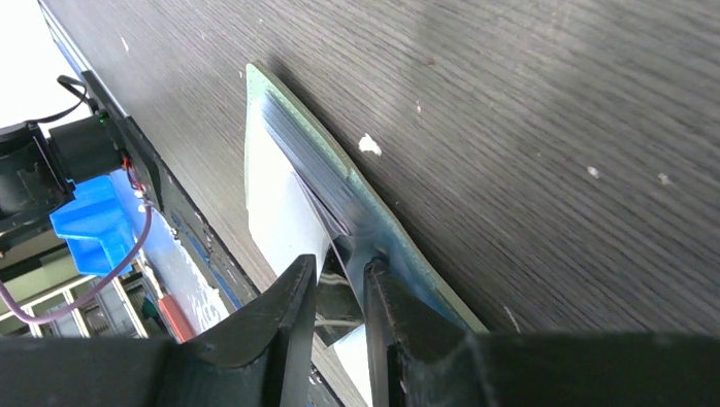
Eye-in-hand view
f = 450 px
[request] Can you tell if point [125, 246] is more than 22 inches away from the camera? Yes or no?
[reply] Yes
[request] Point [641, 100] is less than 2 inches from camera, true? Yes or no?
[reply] No
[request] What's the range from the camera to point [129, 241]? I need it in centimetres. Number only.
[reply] 82.9
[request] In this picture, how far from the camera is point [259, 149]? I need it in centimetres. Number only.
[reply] 17.4
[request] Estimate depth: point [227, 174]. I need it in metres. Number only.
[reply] 0.260
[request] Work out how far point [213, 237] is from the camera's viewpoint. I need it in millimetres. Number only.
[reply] 356
